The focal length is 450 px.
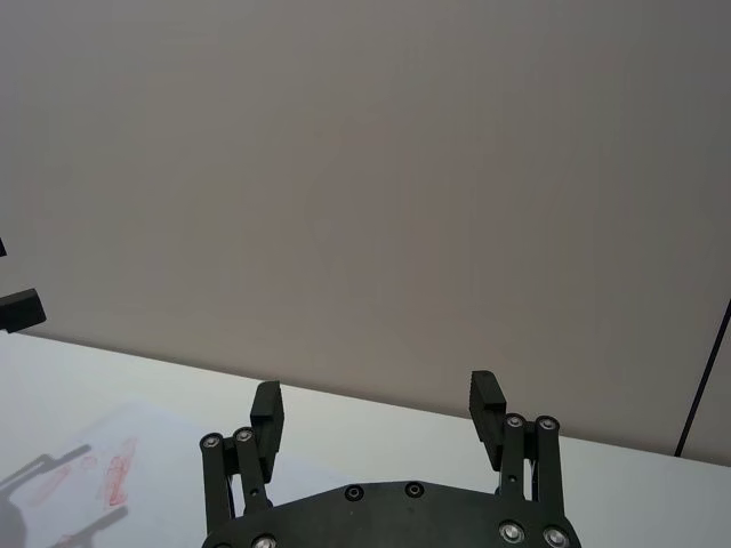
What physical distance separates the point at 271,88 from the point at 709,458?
485 millimetres

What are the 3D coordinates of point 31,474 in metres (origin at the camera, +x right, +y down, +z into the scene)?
(-0.269, 0.162, 0.361)

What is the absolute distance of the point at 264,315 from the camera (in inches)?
17.80

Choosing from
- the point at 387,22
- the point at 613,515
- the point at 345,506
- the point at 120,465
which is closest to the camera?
the point at 345,506

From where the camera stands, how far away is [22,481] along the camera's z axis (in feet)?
1.17

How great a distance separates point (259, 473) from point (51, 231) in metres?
0.48

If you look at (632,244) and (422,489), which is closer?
(422,489)

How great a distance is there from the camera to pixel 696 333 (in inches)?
13.62

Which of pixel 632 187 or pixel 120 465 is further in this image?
pixel 120 465

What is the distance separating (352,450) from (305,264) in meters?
0.17

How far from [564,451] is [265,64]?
409 mm

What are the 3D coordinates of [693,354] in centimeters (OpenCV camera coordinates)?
(26.2, 6.4, 35.3)

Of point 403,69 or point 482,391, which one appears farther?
point 403,69

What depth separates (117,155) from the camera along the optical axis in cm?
41.6

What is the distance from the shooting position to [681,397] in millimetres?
372

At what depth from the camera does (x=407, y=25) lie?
0.31 meters

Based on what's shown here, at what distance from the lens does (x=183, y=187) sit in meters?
0.41

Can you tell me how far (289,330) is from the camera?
452mm

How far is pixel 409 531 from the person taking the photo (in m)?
0.09

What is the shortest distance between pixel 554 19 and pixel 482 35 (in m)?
0.04

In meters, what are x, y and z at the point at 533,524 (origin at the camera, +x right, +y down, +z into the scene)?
(0.036, 0.053, 0.094)

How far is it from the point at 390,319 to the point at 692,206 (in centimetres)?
24.6

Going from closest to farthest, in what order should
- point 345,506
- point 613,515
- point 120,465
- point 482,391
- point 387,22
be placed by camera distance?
point 345,506
point 482,391
point 387,22
point 613,515
point 120,465
